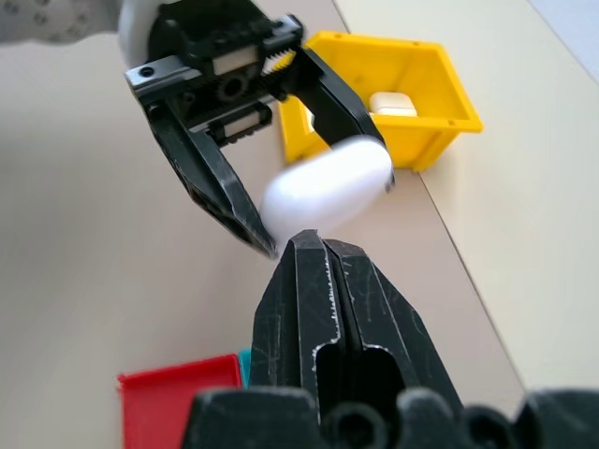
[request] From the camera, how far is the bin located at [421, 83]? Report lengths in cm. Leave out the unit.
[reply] 40.6
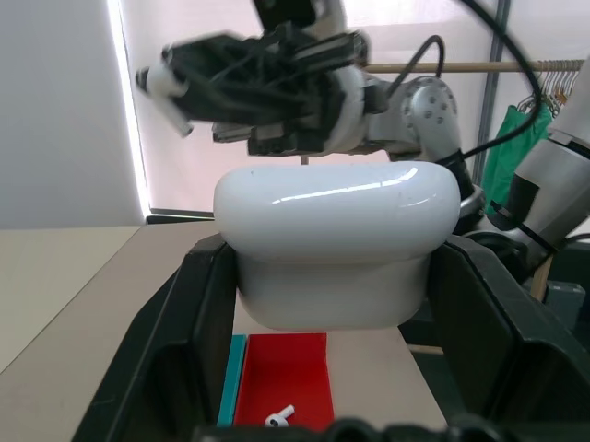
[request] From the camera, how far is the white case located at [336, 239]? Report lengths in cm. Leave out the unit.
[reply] 7.8
